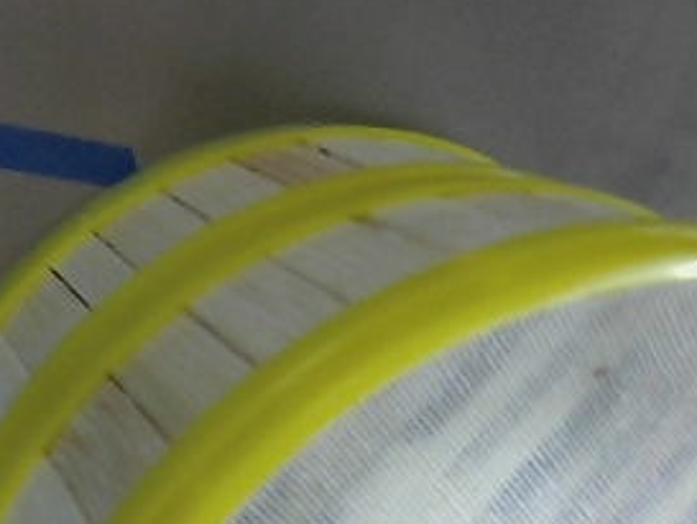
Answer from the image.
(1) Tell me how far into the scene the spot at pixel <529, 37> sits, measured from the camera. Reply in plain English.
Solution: It's 12.6 inches away.
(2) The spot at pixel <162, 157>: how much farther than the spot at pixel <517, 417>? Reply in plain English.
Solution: Around 1.8 inches deeper.
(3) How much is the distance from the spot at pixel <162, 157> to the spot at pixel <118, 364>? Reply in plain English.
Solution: They're about 3.4 inches apart.
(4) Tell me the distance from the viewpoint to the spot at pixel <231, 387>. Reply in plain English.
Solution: Maybe 7.0 inches.
